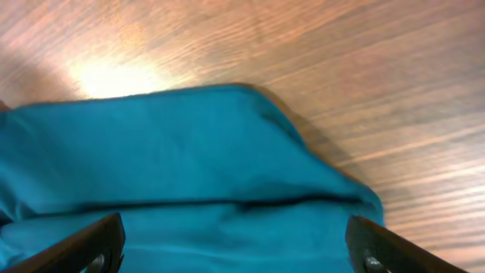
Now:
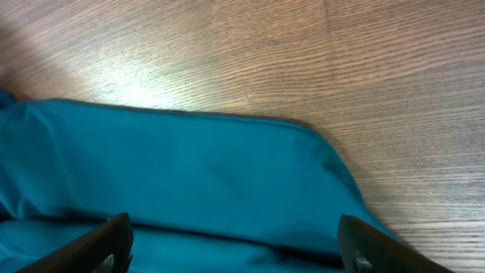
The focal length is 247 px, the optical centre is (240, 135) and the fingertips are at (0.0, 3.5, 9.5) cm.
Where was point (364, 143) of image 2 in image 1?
[298, 94]
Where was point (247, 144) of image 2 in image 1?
[201, 113]
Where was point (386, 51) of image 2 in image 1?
[299, 7]
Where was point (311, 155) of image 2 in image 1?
[253, 112]
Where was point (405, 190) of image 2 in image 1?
[341, 129]
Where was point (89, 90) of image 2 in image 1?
[59, 91]
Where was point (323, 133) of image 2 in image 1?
[263, 90]
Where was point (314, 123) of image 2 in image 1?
[253, 83]
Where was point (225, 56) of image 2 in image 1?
[168, 37]
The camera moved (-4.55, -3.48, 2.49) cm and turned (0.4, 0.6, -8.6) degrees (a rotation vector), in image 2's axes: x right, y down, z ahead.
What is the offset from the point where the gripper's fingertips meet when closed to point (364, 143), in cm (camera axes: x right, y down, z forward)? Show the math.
Same point in image 1: (298, 94)
Lens distortion: small
With the camera's turn undone = (298, 94) rotated by (-0.4, -0.6, 8.6) degrees = (301, 105)
Parallax in x = 301 − 364 = -63 px
Pixels from centre = 301 − 240 = 61 px
Depth = (focal length × move right − pixels from centre × move ahead) ÷ parallax = (247 × (-4.55) − 61 × 2.49) ÷ (-63) = (-1123.85 − 151.89) ÷ (-63) = -1275.74 ÷ (-63) = 20.2 cm
Right of the camera = (x − centre x) × depth ÷ focal length = (364 − 240) × 20.2 ÷ 247 = 10.1 cm
Down from the camera = (y − centre y) × depth ÷ focal length = (143 − 135) × 20.2 ÷ 247 = 0.7 cm
From the fingertips = (right, down, depth) − fingertips = (10.1, 0.7, 20.2) − (0.0, 3.5, 9.5) = (10.1, -2.8, 10.7) cm
Between the fingers? no
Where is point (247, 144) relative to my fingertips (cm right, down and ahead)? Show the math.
Same point in image 1: (201, 113)
Lens distortion: small
With the camera's turn undone = (201, 113) rotated by (-0.4, -0.6, 8.6) degrees = (202, 109)
Parallax in x = 202 − 247 = -45 px
Pixels from centre = 202 − 240 = -38 px
Depth = (focal length × move right − pixels from centre × move ahead) ÷ parallax = (247 × (-4.55) − (-38) × 2.49) ÷ (-45) = (-1123.85 − (-94.62)) ÷ (-45) = -1029.23 ÷ (-45) = 22.9 cm
Right of the camera = (x − centre x) × depth ÷ focal length = (247 − 240) × 22.9 ÷ 247 = 0.6 cm
Down from the camera = (y − centre y) × depth ÷ focal length = (144 − 135) × 22.9 ÷ 247 = 0.8 cm
From the fingertips = (right, down, depth) − fingertips = (0.6, 0.8, 22.9) − (0.0, 3.5, 9.5) = (0.6, -2.7, 13.4) cm
Between the fingers? no
